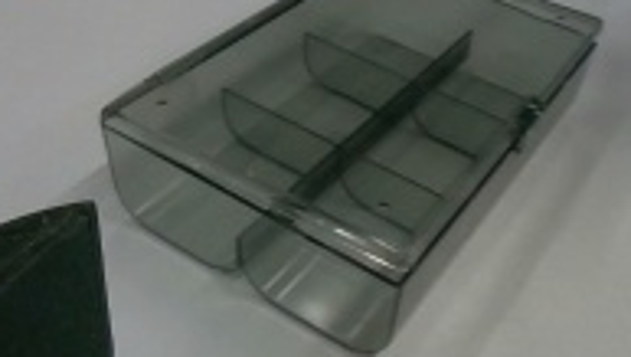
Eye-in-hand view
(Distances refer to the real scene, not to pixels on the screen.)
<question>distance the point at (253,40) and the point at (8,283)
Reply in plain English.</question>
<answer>The point at (8,283) lies at a distance from the point at (253,40) of about 244 mm.</answer>
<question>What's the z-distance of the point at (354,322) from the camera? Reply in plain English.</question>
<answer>The z-distance from the camera to the point at (354,322) is 239 mm.</answer>
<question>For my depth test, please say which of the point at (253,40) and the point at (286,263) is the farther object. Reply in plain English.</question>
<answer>Of the point at (253,40) and the point at (286,263), the one farther from the camera is the point at (253,40).</answer>
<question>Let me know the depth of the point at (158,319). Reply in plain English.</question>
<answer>The z-distance from the camera to the point at (158,319) is 251 mm.</answer>
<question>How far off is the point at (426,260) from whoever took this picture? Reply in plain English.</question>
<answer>The distance from the camera to the point at (426,260) is 218 mm.</answer>
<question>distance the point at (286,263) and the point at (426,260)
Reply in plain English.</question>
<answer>The estimated distance from the point at (426,260) to the point at (286,263) is 51 mm.</answer>
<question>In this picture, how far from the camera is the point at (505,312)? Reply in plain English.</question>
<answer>The distance between the lens and the point at (505,312) is 257 mm.</answer>
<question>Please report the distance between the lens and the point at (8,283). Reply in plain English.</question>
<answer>The point at (8,283) is at a depth of 72 mm.</answer>
